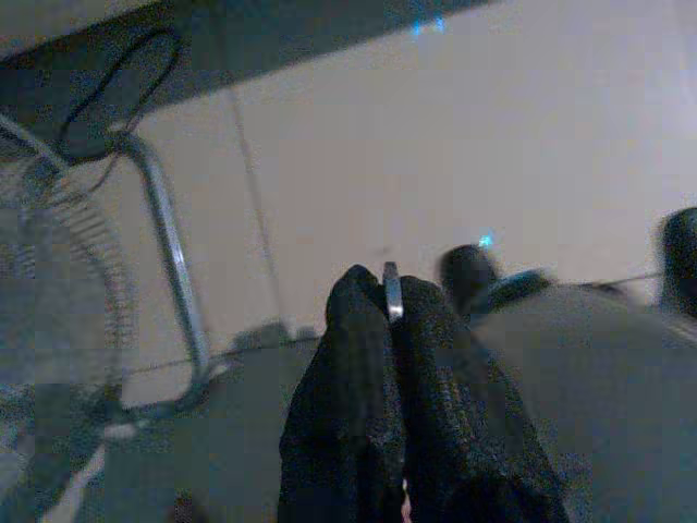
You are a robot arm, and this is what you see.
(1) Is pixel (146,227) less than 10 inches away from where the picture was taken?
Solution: No
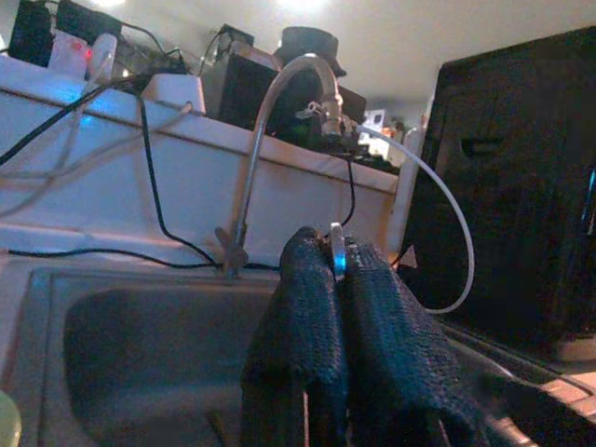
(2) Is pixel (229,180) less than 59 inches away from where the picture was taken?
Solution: Yes
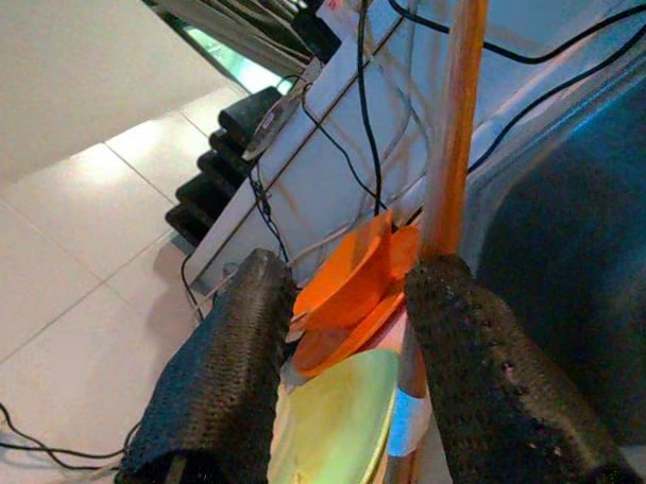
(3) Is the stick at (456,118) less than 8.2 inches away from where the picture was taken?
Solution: Yes
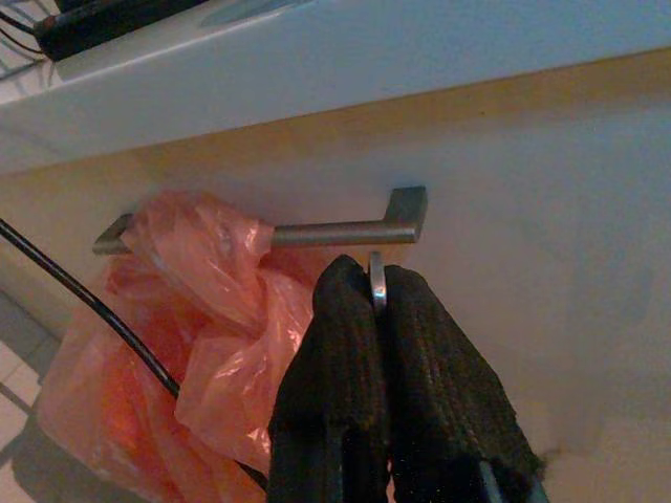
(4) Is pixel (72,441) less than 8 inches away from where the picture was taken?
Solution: No
